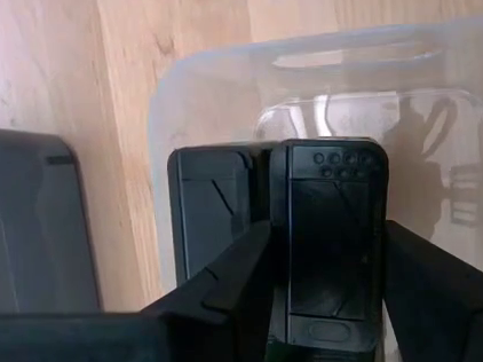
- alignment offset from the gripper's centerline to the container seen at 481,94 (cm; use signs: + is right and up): 7.9, 3.4
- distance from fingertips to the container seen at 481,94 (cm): 11.6
